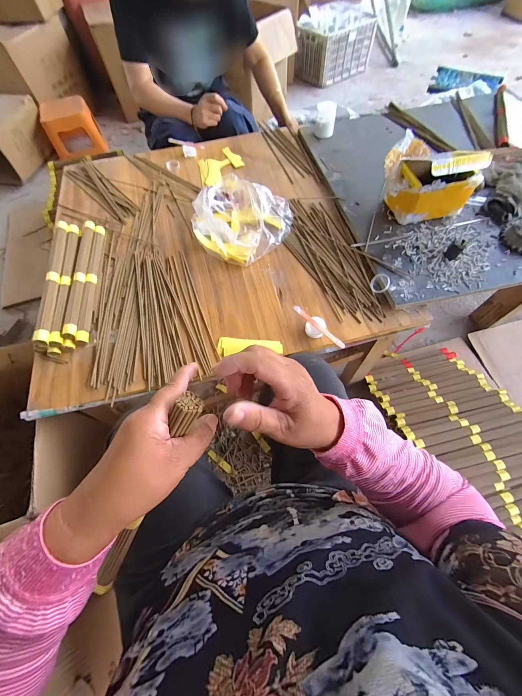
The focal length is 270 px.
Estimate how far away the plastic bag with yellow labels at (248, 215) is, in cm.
63.3
